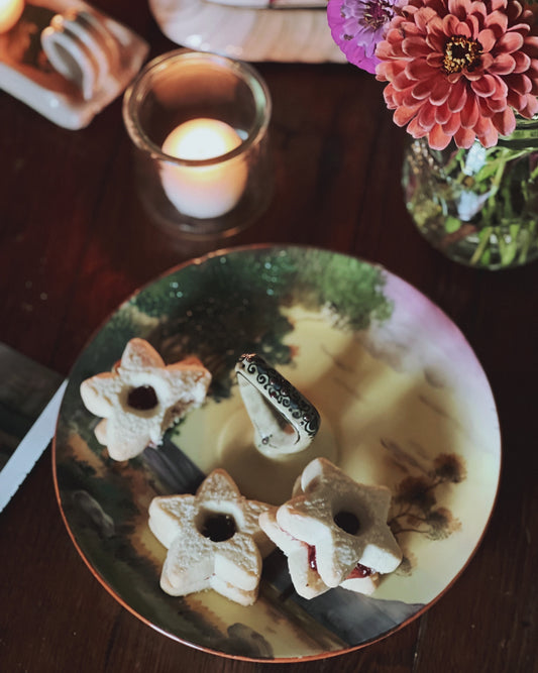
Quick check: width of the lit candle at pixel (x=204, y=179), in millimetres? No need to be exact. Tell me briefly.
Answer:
Just about 42 mm.
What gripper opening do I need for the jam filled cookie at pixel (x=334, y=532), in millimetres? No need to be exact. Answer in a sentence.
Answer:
That'd be about 53 mm.
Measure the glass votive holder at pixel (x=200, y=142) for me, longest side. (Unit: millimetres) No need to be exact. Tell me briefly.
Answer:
Maybe 94 mm.
